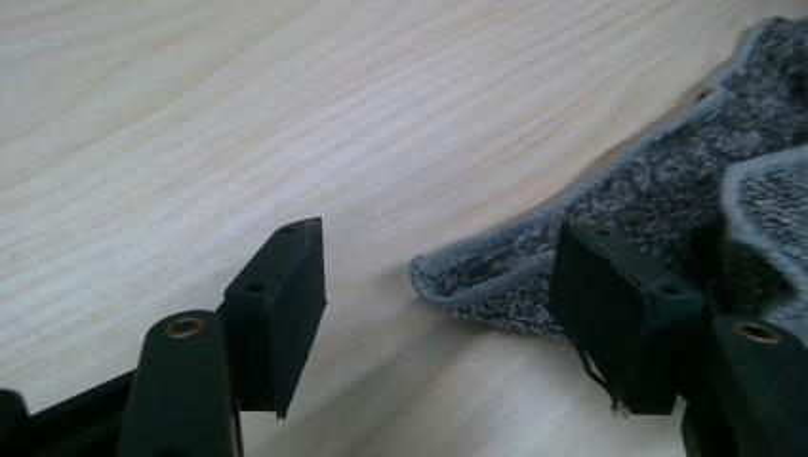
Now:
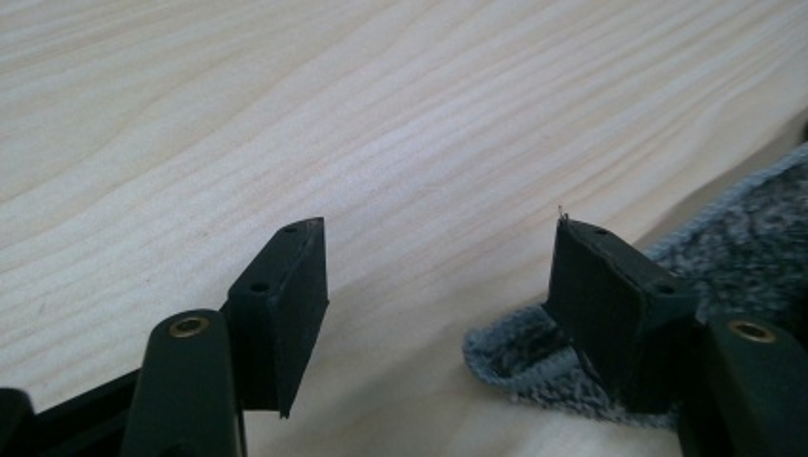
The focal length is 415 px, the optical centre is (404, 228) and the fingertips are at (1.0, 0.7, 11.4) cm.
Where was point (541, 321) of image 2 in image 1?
[478, 253]
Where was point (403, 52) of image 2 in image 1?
[353, 29]
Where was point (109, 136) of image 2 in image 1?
[74, 101]
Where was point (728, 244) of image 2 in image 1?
[634, 190]
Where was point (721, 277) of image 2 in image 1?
[627, 215]
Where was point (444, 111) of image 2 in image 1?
[391, 81]
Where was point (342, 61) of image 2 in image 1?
[296, 36]
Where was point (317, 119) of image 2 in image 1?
[275, 86]
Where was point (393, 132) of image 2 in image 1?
[346, 98]
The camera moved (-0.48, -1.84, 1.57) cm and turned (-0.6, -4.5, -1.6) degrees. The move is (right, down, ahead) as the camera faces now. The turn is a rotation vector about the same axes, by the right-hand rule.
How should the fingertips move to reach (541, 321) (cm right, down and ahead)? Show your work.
Same point in image 1: (478, 253)
Lens distortion: small
With the camera's turn undone = (478, 253) rotated by (0.6, 4.5, 1.6) degrees = (511, 252)
Disparity in y = 252 - 321 = -69 px
Pixels from centre = 252 - 228 = 24 px
Depth = (focal length · move down - pixels from centre · move ahead) / disparity = (415 · (-1.84) - 24 · 1.57) / (-69) = (-763.6 - 37.68) / (-69) = -801.28 / (-69) = 11.6 cm
Right of the camera = (x - centre x) · depth / focal length = (541 - 404) · 11.6 / 415 = 3.8 cm
Down from the camera = (y - centre y) · depth / focal length = (321 - 228) · 11.6 / 415 = 2.6 cm
Offset = (right, down, depth) - fingertips = (3.8, 2.6, 11.6) - (1.0, 0.7, 11.4) = (2.8, 1.9, 0.2) cm
Would closing now pinch that exact spot? no
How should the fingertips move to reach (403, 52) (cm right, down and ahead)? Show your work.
Same point in image 1: (353, 29)
Lens distortion: small
With the camera's turn undone = (353, 29) rotated by (0.6, 4.5, 1.6) degrees = (391, 24)
Disparity in y = 24 - 52 = -28 px
Pixels from centre = 24 - 228 = -204 px
Depth = (focal length · move down - pixels from centre · move ahead) / disparity = (415 · (-1.84) - (-204) · 1.57) / (-28) = (-763.6 - (-320.28)) / (-28) = -443.32 / (-28) = 15.8 cm
Right of the camera = (x - centre x) · depth / focal length = (403 - 404) · 15.8 / 415 = 0.0 cm
Down from the camera = (y - centre y) · depth / focal length = (52 - 228) · 15.8 / 415 = -6.7 cm
Offset = (right, down, depth) - fingertips = (0.0, -6.7, 15.8) - (1.0, 0.7, 11.4) = (-1.0, -7.4, 4.4) cm
Would closing now pinch that exact spot? no
